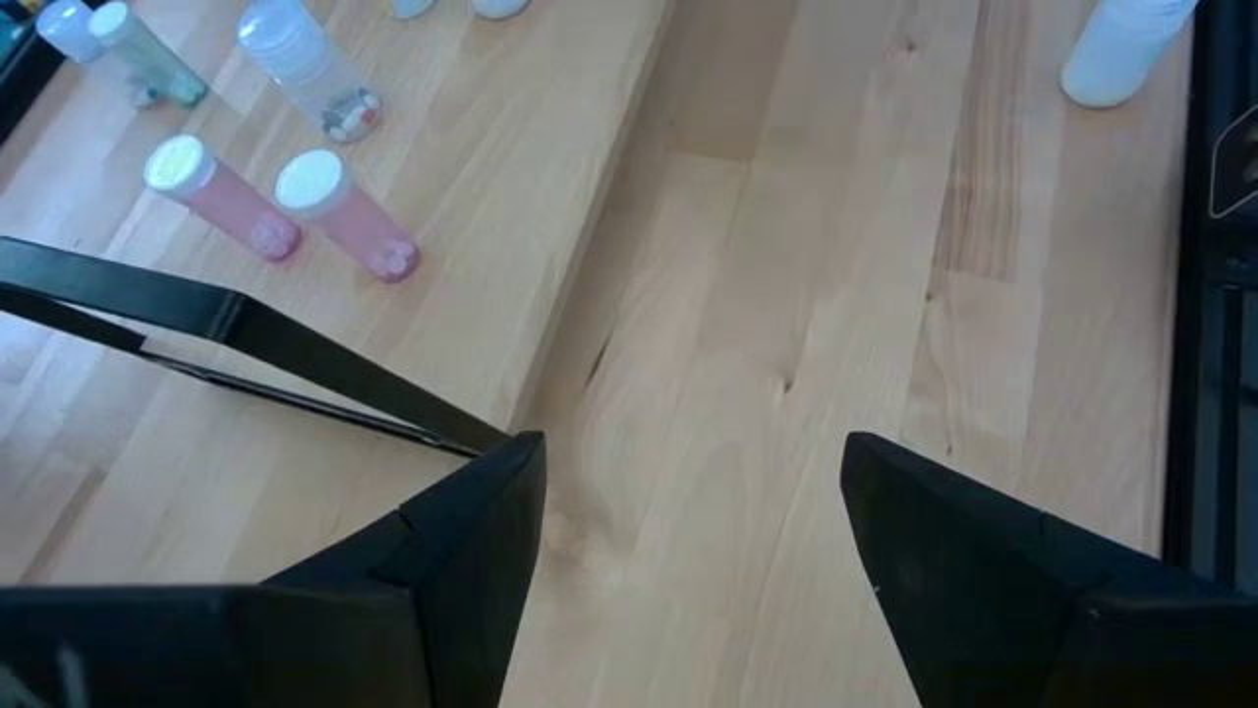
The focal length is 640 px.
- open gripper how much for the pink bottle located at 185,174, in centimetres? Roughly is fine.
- ~2 cm.
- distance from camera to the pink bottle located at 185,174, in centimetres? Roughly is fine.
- ~25 cm.
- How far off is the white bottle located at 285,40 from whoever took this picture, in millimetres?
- ~273 mm.
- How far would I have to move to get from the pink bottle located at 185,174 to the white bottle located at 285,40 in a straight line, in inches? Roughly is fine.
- ~3 in.
